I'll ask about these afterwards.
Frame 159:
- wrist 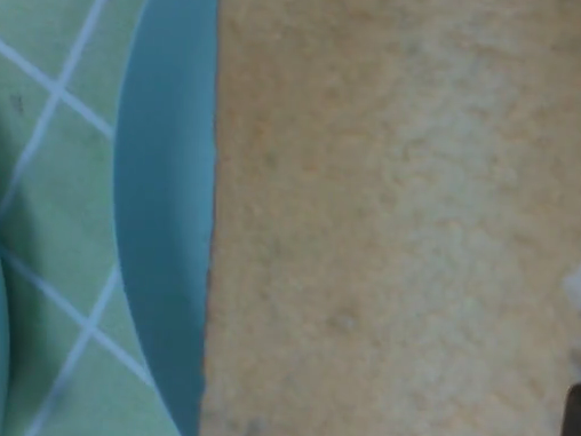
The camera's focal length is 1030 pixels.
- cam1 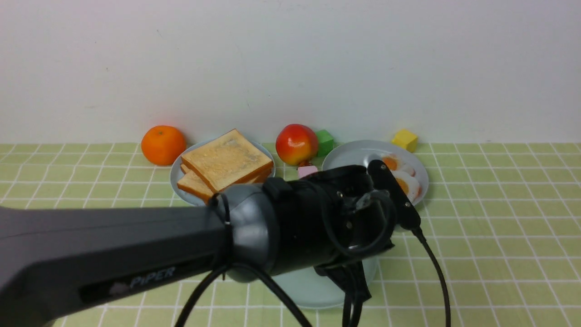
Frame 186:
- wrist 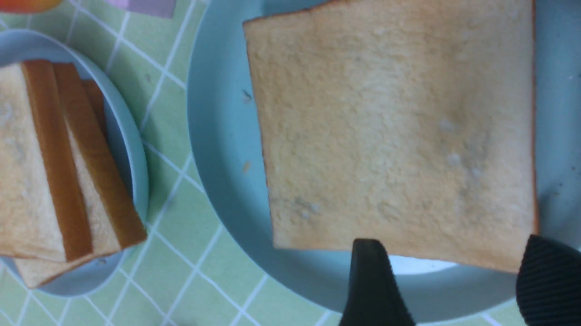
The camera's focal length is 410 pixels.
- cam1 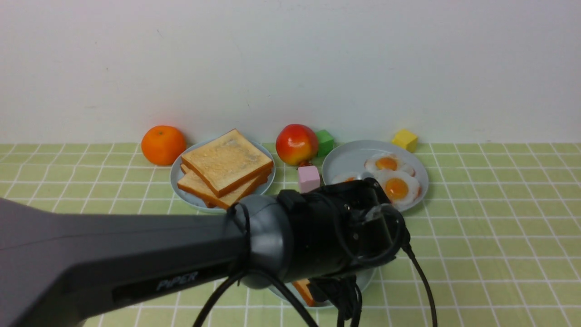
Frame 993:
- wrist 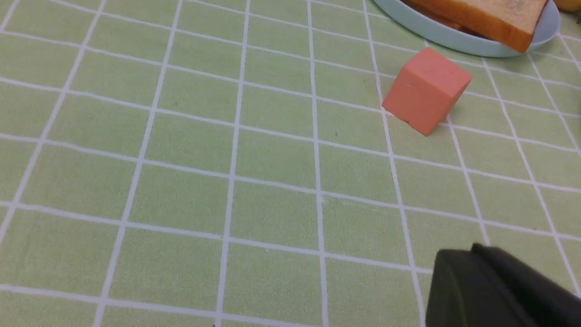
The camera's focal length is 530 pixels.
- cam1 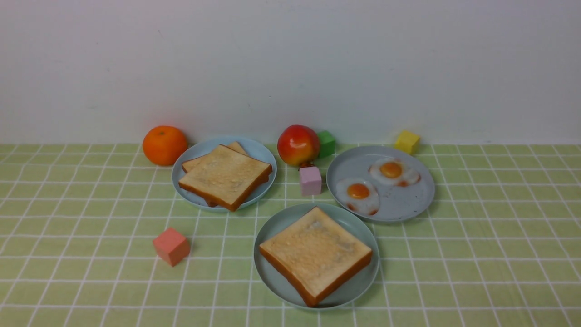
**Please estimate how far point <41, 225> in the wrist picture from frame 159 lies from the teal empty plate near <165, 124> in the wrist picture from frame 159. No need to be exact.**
Best guess: 0.06m.

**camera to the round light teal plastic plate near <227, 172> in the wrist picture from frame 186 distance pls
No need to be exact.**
I'd say 0.22m.

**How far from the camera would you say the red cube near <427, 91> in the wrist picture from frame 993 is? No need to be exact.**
The camera is 0.32m from the red cube near <427, 91> in the wrist picture from frame 993.

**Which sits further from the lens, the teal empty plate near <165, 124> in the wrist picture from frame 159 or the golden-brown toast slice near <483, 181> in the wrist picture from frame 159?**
The teal empty plate is more distant.

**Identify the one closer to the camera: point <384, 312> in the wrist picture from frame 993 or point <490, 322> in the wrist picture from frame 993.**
It's point <490, 322> in the wrist picture from frame 993.

